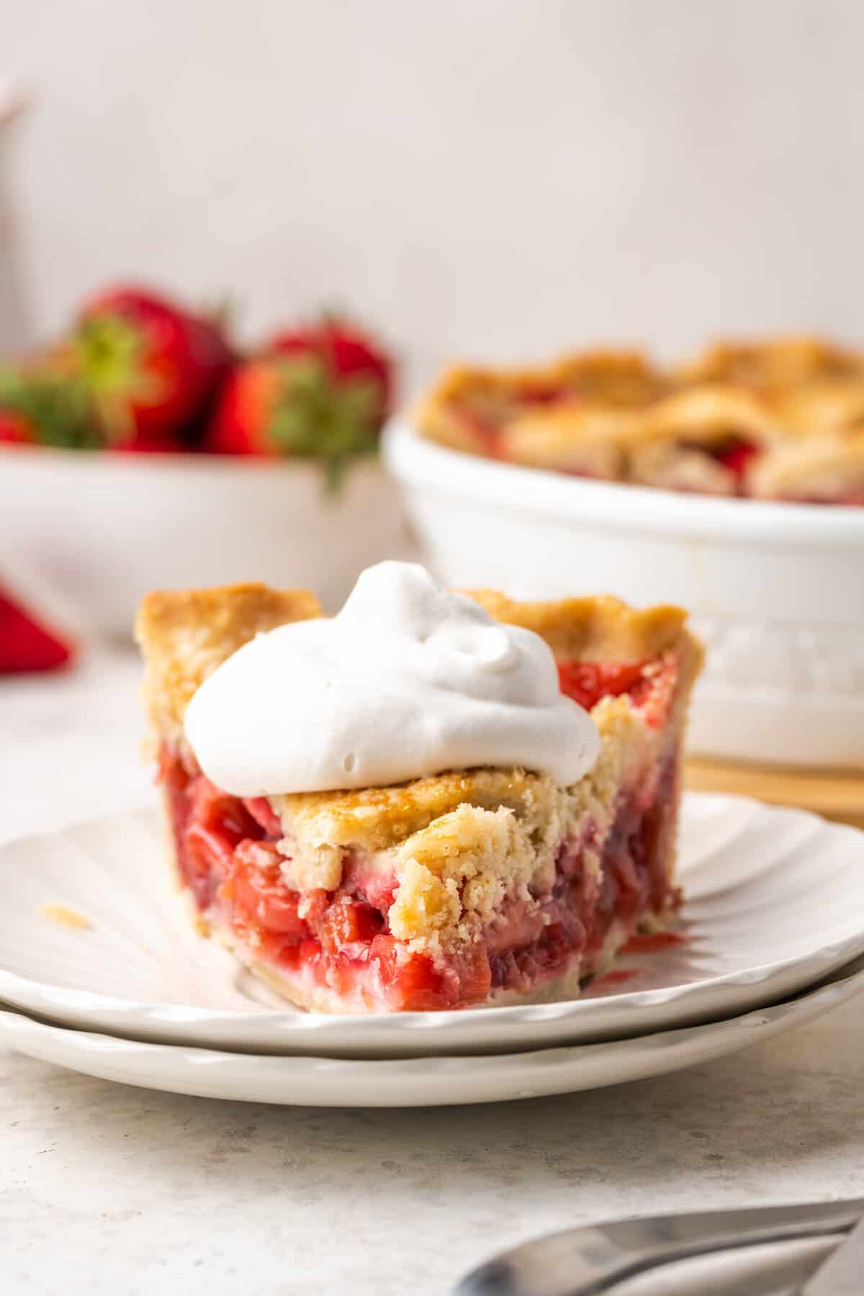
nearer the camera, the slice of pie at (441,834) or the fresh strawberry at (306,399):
The slice of pie
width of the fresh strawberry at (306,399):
4 centimeters
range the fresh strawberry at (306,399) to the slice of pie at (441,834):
37 centimeters
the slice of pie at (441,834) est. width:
8 centimeters
